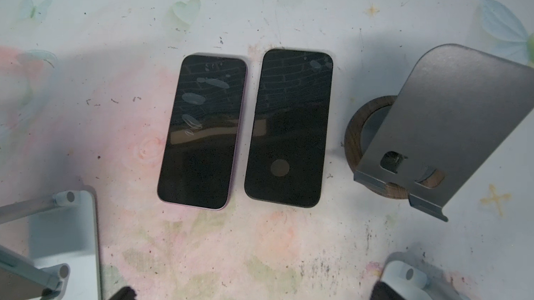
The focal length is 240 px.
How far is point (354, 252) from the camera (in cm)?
21.5
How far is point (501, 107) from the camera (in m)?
0.14
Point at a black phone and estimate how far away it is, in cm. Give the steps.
Location: (289, 130)
Edge pixels: (281, 203), (296, 50)
Size in pixels = √((296 − 281)² + (203 − 50)²) = 154 px
Physical size ≈ 14.8 cm
Distance from the camera = focal length × physical size / size in pixels = 240 × 14.8 / 154 = 23.1 cm
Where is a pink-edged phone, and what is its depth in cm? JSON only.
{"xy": [202, 133], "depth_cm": 23.9}
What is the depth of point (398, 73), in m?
0.25
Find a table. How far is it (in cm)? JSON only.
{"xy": [15, 123], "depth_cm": 26.7}
